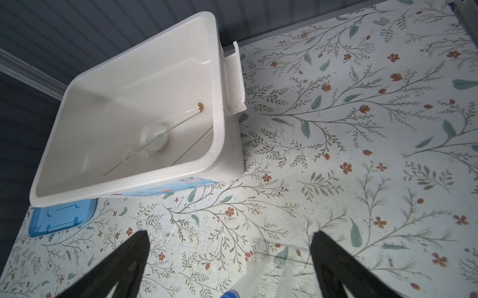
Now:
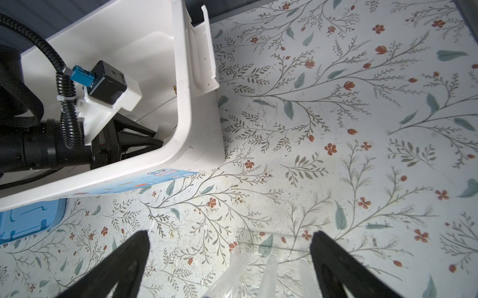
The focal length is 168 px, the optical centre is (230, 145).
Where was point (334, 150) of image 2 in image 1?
[350, 170]
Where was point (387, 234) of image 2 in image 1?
[404, 255]
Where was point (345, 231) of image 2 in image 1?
[360, 249]
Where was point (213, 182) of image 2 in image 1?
[232, 192]
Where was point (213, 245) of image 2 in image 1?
[230, 253]
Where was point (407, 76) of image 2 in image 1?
[423, 103]
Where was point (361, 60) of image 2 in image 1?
[376, 85]
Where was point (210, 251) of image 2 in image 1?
[226, 258]
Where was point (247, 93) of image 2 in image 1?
[266, 112]
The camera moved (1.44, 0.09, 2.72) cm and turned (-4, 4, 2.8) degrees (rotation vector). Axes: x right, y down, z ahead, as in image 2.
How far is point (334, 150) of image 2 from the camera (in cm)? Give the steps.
Match in image 1: (350, 170)
Lens distortion: small
Without the rotation = (350, 170) rotated by (4, -4, -2.8) degrees = (333, 152)
Disparity in y = 152 - 150 = 2 px, too small to triangulate
Depth ≈ 25.4 cm
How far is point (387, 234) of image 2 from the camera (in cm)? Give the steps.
Match in image 1: (404, 255)
Lens distortion: small, but non-square pixels can throw off triangulation
Depth ≈ 21.1 cm
